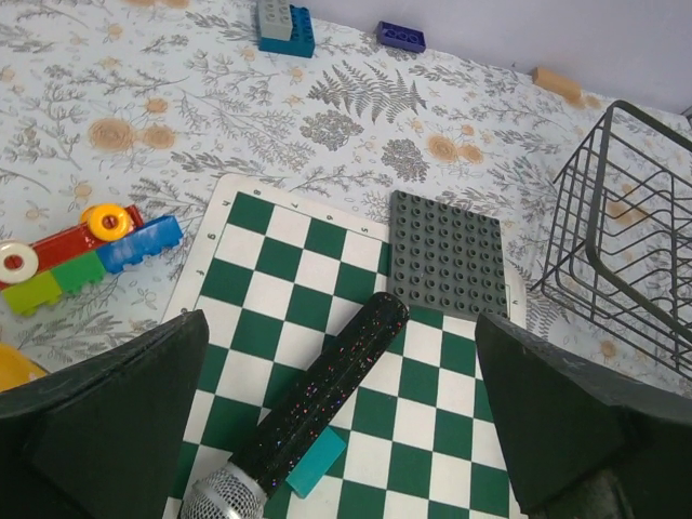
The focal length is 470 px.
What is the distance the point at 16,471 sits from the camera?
6.4 centimetres

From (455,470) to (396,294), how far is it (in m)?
0.158

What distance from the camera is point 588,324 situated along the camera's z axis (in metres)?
0.508

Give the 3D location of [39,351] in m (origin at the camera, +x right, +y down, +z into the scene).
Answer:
(-0.219, 0.066, 0.327)

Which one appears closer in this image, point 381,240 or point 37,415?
point 37,415

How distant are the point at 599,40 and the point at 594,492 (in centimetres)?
75.2

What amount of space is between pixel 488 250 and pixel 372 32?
34.0 centimetres

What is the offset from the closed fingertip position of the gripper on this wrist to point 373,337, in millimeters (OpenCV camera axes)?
(25, 43, 225)

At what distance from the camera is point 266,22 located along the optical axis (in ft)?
1.697

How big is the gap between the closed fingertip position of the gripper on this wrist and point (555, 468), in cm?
7.5

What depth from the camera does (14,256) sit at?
297mm

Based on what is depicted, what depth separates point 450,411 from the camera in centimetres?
40.7

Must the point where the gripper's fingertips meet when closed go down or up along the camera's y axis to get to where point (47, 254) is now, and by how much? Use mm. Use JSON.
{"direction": "up", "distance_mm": 24}

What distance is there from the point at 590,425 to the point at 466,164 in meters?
0.513

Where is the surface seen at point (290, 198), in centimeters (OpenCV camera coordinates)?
(-5.4, -5.9, 45.5)

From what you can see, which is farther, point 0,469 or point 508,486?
point 508,486

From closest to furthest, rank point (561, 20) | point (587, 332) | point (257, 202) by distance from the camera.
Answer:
1. point (257, 202)
2. point (587, 332)
3. point (561, 20)

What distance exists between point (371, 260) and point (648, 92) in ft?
2.044

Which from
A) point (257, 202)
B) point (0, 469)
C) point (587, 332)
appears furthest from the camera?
point (587, 332)

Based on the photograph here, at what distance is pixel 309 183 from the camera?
1.550ft

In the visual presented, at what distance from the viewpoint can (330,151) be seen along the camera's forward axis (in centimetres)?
50.0

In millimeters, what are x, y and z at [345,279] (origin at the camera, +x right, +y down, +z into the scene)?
(-1, 19, 433)

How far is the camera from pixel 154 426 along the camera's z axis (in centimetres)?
10.9

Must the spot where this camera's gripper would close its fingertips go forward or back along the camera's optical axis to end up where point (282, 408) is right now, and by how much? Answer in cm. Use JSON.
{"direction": "forward", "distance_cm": 18.2}

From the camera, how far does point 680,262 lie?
60.6cm

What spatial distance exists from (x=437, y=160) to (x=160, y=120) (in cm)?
30.4

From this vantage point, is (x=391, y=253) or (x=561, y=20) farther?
(x=561, y=20)
